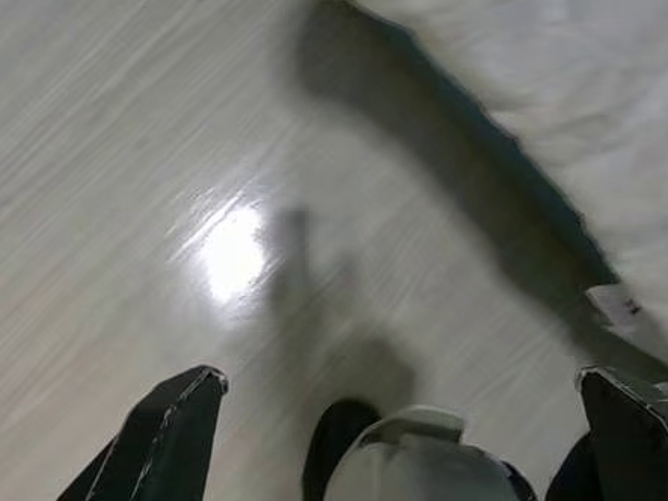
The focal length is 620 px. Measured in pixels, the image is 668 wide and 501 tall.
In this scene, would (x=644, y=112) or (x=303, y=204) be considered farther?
(x=303, y=204)

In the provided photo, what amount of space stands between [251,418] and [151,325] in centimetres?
12.9

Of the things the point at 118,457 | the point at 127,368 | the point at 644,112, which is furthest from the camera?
the point at 127,368

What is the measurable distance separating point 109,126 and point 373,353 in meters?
0.329

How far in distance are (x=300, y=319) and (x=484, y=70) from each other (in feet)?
1.191

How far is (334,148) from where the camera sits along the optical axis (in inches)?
23.50

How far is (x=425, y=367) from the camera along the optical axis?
1.998ft

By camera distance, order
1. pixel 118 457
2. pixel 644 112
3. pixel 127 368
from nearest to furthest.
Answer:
pixel 118 457
pixel 644 112
pixel 127 368

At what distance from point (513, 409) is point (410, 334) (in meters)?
0.135

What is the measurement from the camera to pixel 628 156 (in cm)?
27.9

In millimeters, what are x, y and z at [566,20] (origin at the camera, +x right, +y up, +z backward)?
(91, 91, -243)

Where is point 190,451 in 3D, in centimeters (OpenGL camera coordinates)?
(-2.2, -3.1, -9.4)

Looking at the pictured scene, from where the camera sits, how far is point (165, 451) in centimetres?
8.3

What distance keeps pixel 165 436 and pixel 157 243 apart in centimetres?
52.3

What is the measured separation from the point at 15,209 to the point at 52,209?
0.031 m

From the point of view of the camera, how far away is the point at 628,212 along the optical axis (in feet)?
0.993

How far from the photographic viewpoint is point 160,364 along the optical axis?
57.9cm

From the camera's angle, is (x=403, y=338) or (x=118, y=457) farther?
(x=403, y=338)

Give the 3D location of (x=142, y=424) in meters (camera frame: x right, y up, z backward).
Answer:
(-0.027, -0.025, -0.087)

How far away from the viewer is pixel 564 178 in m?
0.315

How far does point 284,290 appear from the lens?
0.595 m

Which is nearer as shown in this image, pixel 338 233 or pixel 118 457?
pixel 118 457

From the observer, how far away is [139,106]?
1.935ft
